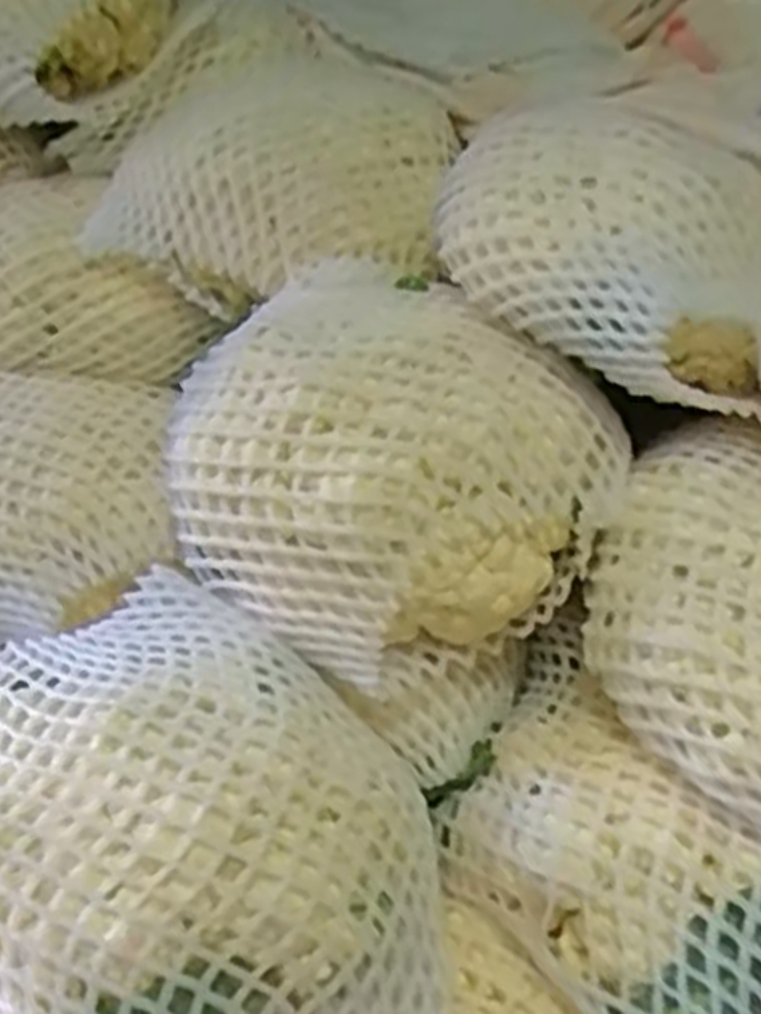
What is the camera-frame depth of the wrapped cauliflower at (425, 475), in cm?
55.7
